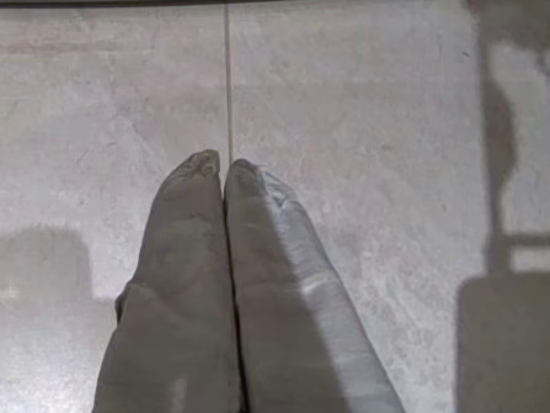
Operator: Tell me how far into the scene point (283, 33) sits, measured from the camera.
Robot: From the lens, point (283, 33) is about 75.8 cm away.
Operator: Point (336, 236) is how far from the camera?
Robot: The distance from the camera to point (336, 236) is 72.8 cm.
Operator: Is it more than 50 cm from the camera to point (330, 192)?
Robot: Yes.
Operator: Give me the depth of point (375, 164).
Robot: Point (375, 164) appears at a camera distance of 74.6 cm.
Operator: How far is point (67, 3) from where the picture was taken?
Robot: The distance from the camera to point (67, 3) comes out to 73.2 cm.
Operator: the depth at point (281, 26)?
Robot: The camera sees point (281, 26) at a depth of 75.9 cm.
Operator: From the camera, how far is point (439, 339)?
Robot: The camera is separated from point (439, 339) by 72.3 cm.
